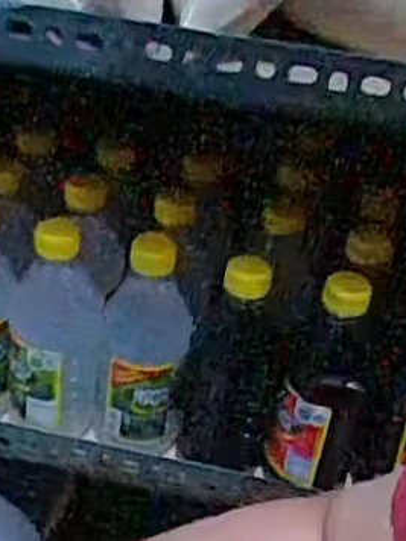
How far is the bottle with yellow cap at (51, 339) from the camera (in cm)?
65.5
